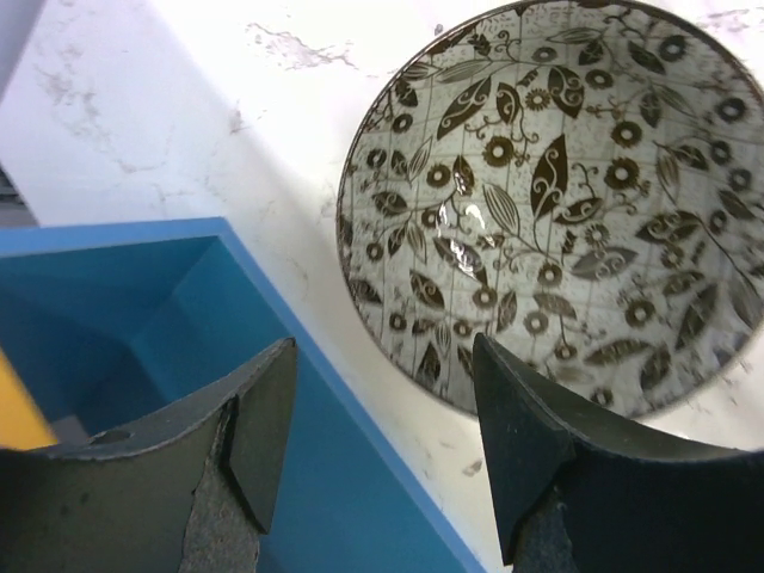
Question: Would pulling the yellow divider at [25, 430] to the left bring it closer to the centre of the photo?
Answer: no

Question: Which direction in the camera image, left or right, would you advise sending the gripper so it ends up nearer the yellow divider at [25, 430]?
Answer: left

